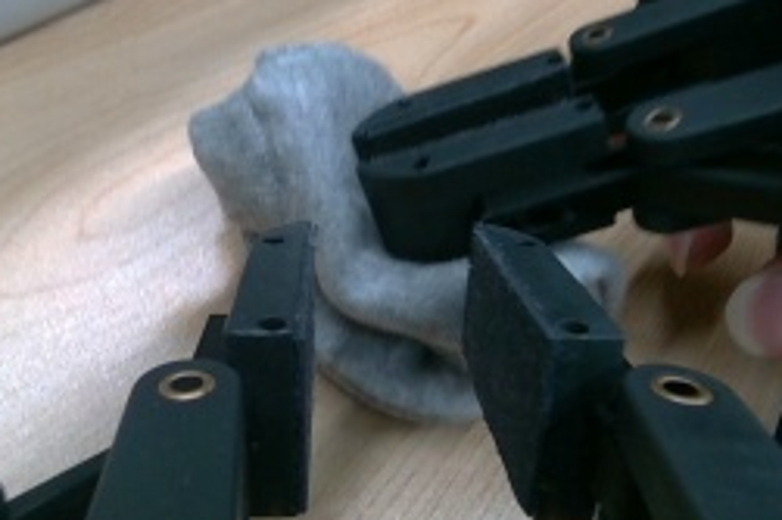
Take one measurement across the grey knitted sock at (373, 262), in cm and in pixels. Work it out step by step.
Physical size ~ 7.5 cm
Opposite edges: (263, 58), (458, 419)
Apparent size = sqrt((458 - 263)**2 + (419 - 58)**2) = 410 px
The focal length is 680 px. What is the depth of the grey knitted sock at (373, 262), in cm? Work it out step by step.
Depth = focal length * physical size / apparent size = 680 * 7.5 / 410 = 12.4 cm
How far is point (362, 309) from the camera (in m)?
0.12
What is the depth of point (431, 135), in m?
0.12
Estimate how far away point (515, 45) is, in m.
0.23
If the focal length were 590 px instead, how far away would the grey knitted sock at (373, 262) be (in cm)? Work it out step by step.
Depth = focal length * physical size / apparent size = 590 * 7.5 / 410 = 10.8 cm
